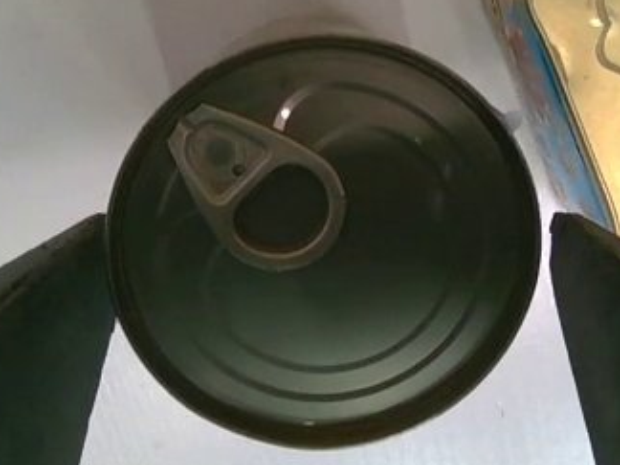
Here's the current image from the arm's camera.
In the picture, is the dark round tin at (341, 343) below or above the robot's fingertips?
below
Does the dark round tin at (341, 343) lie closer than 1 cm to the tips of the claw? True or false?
false
